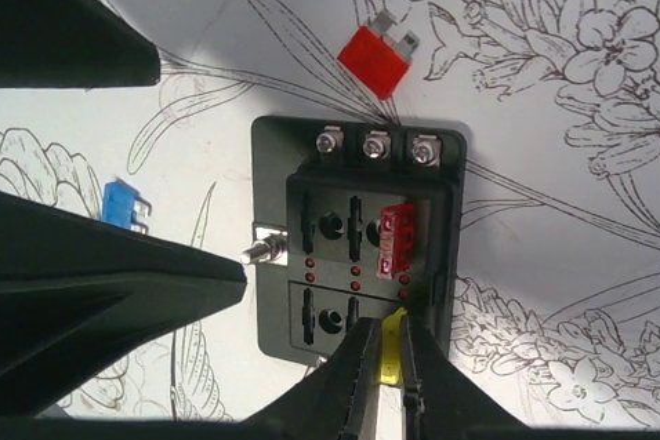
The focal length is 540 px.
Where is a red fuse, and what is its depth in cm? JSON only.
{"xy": [370, 55], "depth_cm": 15.6}
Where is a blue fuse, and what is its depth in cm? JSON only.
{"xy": [124, 210], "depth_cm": 20.8}
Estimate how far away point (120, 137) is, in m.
0.201
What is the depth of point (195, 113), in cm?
18.6
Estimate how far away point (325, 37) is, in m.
0.162
